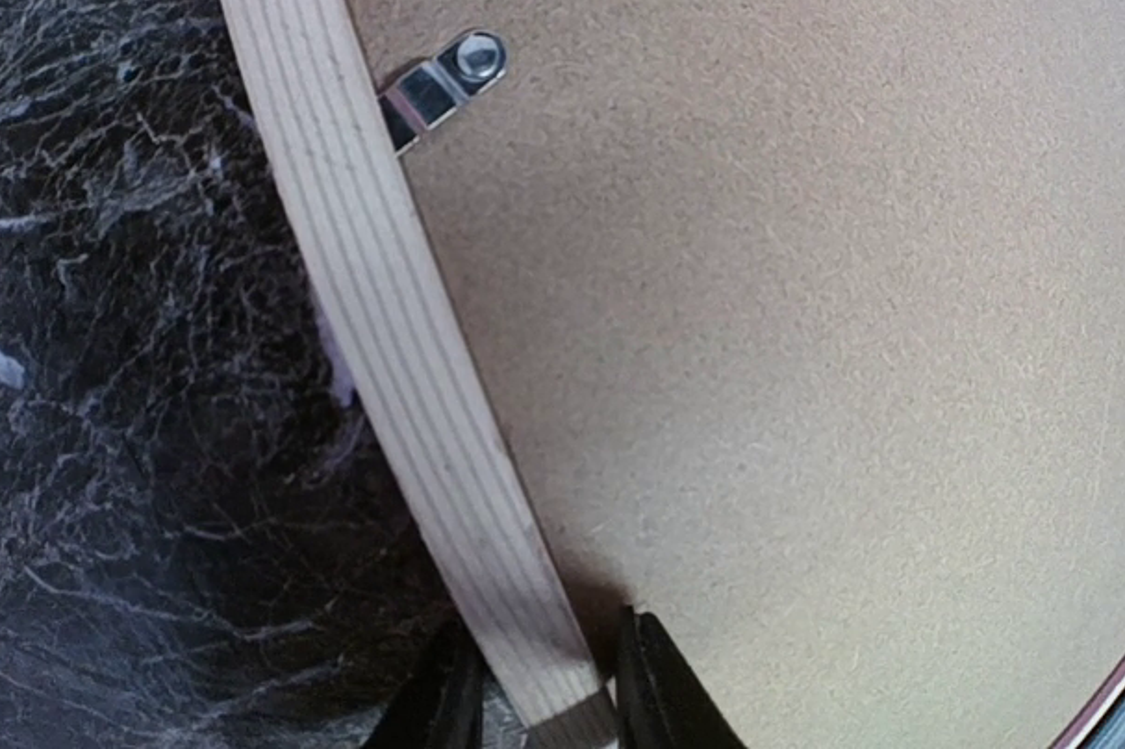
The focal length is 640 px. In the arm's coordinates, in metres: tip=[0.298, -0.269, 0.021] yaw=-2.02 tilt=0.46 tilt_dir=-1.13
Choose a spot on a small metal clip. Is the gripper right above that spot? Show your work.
Small metal clip: pixel (432, 89)
Going straight down, the gripper lands at: (549, 643)
Gap right in the picture ≈ -0.015 m
Gap up in the picture ≈ 0.085 m
Picture right, in the arm's axes = (cos(yaw), sin(yaw)) = (cos(-2.02), sin(-2.02)) = (-0.434, -0.901)
Picture up, in the arm's axes = (-sin(yaw), cos(yaw)) = (0.901, -0.434)
Move = gap right × picture right + gap up × picture up = -0.015 × (-0.434, -0.901) + 0.085 × (0.901, -0.434) = (0.083, -0.023) m
New position = tip + move = (0.298, -0.269) + (0.083, -0.023) = (0.381, -0.292) m
Length of the move = √(0.083² + (-0.023)²) = 0.086 m
Lined up (within 0.02 m)? 0.086 ≥ 0.02, so no
